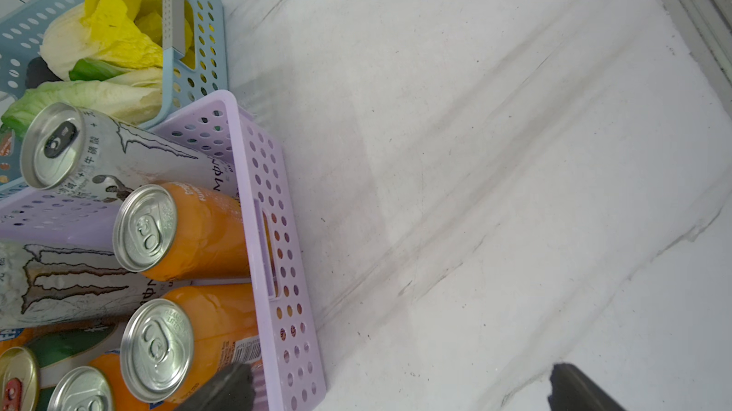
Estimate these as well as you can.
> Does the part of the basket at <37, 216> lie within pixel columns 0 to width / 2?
yes
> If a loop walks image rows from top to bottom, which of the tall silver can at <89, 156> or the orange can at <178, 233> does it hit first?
the tall silver can
